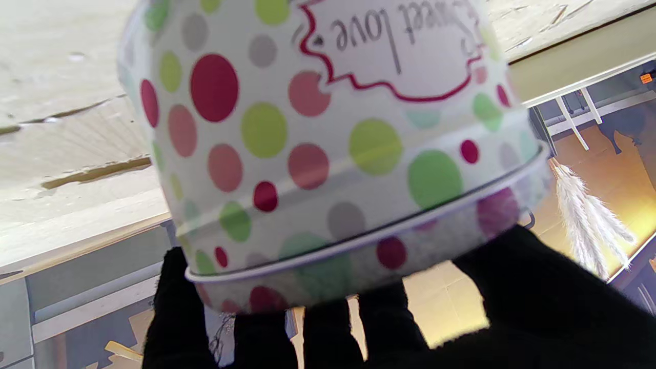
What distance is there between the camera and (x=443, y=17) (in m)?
0.06

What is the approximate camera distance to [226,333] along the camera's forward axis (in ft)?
1.43

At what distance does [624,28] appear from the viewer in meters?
0.24

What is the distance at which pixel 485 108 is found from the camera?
2.47 inches

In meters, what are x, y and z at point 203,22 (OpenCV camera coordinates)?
(-0.026, -0.035, 0.060)

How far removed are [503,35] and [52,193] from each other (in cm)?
30.8

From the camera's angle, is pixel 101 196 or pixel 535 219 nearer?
pixel 101 196

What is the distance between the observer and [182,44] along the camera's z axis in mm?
63

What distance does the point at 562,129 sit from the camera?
778 mm

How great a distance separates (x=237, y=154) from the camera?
61 mm

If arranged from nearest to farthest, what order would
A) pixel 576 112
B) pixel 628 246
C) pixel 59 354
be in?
pixel 59 354 < pixel 628 246 < pixel 576 112

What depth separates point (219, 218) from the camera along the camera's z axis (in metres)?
0.07

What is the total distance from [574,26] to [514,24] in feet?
0.35

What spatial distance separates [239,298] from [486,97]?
7.5 cm

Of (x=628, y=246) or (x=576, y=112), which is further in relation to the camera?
(x=576, y=112)

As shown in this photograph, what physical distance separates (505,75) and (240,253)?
81 mm

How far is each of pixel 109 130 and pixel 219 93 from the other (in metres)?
0.09

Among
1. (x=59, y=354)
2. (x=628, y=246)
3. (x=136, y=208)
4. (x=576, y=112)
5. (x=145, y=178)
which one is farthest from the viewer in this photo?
(x=576, y=112)

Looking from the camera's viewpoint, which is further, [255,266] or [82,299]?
[82,299]

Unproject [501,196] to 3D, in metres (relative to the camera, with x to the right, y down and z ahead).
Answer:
(0.039, 0.003, 0.060)

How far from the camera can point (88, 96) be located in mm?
94

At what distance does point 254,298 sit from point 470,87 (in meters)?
0.07

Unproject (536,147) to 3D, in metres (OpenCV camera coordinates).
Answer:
(0.057, -0.010, 0.074)
